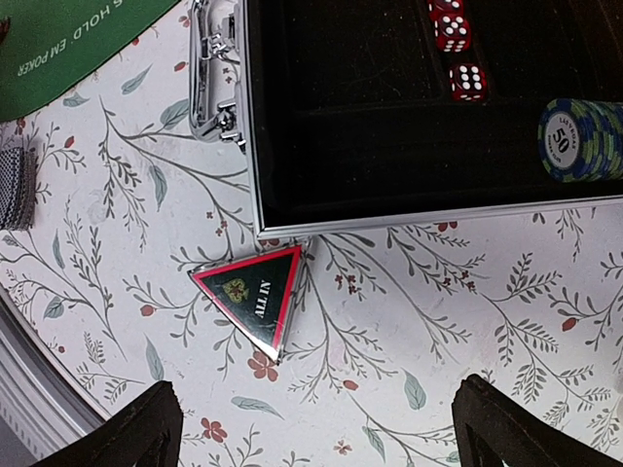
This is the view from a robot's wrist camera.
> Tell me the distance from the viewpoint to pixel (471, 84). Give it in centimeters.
13.1
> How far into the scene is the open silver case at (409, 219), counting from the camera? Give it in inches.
5.0
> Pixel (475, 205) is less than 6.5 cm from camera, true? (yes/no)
No
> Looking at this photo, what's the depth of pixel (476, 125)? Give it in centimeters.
14.2
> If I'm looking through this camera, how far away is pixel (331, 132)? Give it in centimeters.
15.0
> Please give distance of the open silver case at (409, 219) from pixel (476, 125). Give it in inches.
2.5
